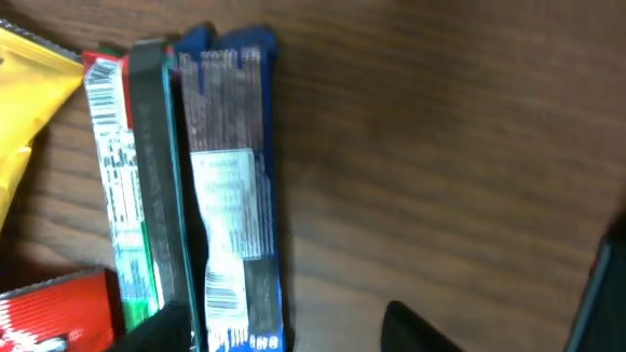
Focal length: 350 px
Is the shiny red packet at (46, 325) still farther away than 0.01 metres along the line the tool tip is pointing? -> Yes.
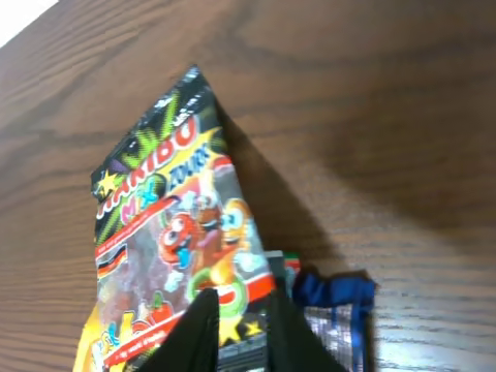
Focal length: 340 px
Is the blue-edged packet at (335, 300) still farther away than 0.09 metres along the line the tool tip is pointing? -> No.
